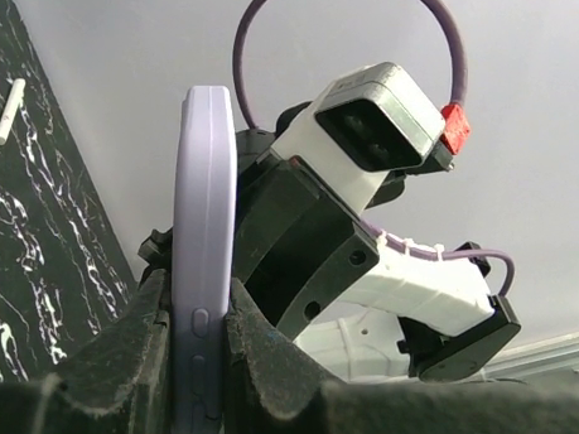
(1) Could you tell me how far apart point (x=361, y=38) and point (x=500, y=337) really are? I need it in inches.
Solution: Approx. 17.2 inches
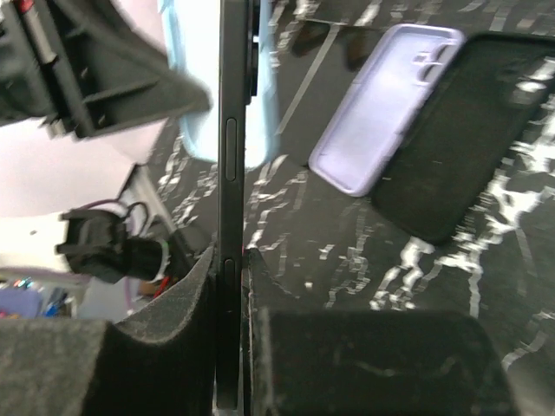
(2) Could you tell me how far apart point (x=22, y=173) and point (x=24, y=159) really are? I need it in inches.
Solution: Approx. 1.2 inches
